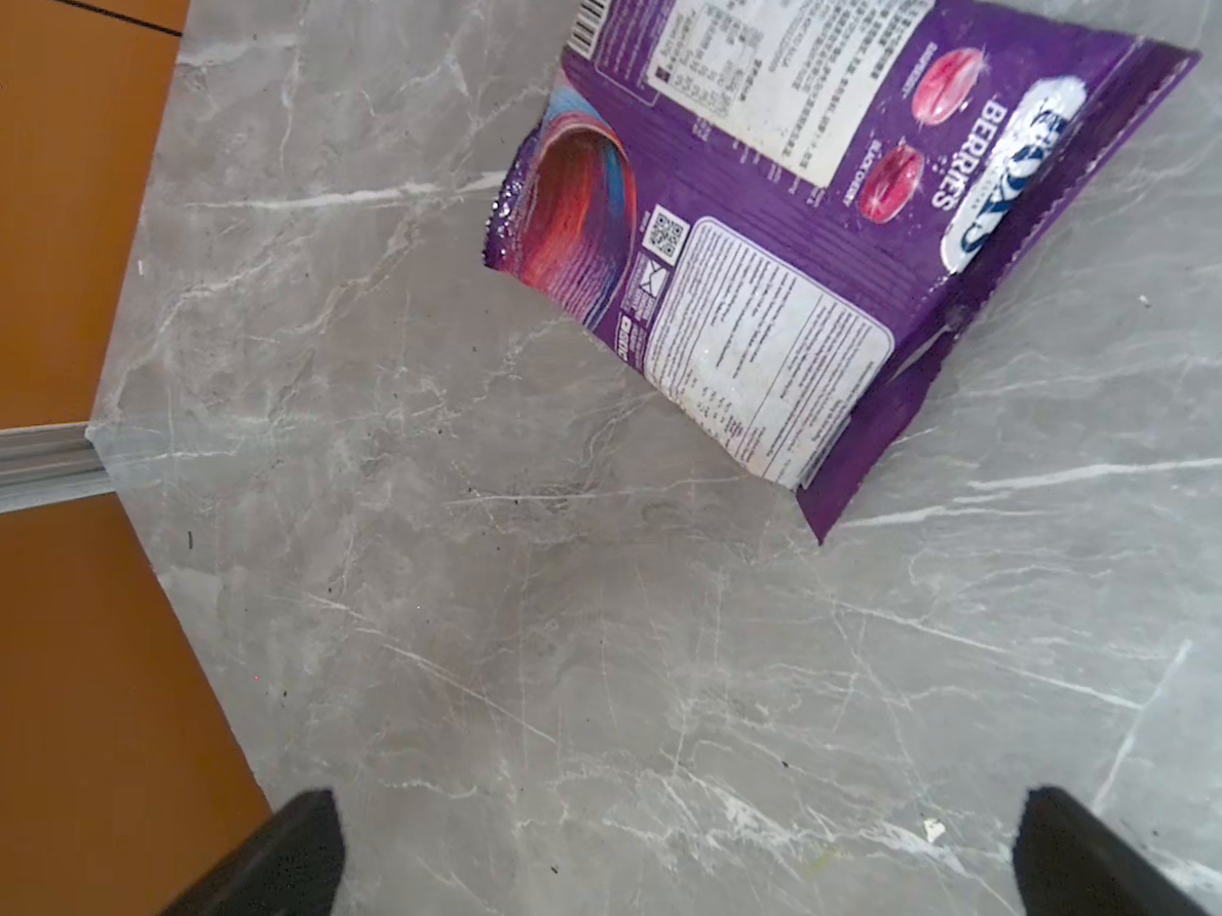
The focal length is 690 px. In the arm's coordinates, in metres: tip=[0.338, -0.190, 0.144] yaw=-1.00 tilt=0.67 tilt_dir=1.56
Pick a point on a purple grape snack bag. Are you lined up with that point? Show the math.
Purple grape snack bag: pixel (817, 138)
Going straight down, the gripper lands at: (917, 573)
Gap right in the picture ≈ -0.020 m
Gap up in the picture ≈ 0.110 m
Picture right, in the arm's axes = (cos(yaw), sin(yaw)) = (cos(-1.00), sin(-1.00)) = (0.540, -0.841)
Picture up, in the arm's axes = (-sin(yaw), cos(yaw)) = (0.841, 0.540)
Move = gap right × picture right + gap up × picture up = -0.020 × (0.540, -0.841) + 0.110 × (0.841, 0.540) = (0.082, 0.076) m
Goal = tip + move = (0.338, -0.190) + (0.082, 0.076) = (0.420, -0.114) m
Length of the move = √(0.082² + 0.076²) = 0.112 m
Lined up (within 0.02 m)? 0.112 ≥ 0.02, so no
